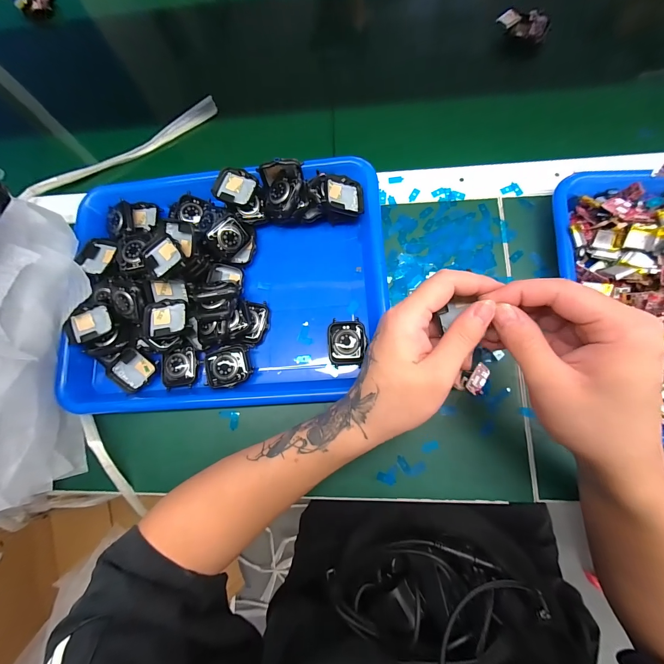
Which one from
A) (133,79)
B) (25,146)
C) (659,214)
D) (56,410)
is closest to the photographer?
(659,214)

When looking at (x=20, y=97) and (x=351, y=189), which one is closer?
(x=351, y=189)

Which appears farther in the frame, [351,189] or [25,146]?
[25,146]

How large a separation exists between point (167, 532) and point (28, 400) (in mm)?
175

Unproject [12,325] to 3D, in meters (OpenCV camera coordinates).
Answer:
(-0.282, -0.006, 0.268)

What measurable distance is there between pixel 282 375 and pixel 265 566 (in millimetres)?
920

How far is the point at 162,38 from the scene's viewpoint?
5.913 feet

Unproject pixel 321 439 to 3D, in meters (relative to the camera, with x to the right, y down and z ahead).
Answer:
(-0.007, 0.075, 0.213)

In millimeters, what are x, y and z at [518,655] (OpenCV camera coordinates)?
(166, 288, 271)

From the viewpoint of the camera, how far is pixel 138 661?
189 mm

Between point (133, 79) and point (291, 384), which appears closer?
point (291, 384)

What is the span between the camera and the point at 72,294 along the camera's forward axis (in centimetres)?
32.2

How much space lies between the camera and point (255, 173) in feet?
1.033

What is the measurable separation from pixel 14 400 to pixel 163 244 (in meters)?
0.181

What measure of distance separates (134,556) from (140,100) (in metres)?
2.220

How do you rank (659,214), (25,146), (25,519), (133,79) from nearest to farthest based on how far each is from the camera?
(659,214) < (25,519) < (25,146) < (133,79)

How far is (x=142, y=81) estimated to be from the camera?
5.370ft

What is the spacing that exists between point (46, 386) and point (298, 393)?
0.240 metres

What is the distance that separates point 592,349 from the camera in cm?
17.2

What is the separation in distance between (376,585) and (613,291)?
1.272 feet

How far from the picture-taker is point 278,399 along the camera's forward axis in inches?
12.03

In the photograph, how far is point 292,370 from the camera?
30.8cm

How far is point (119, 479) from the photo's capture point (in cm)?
29.7
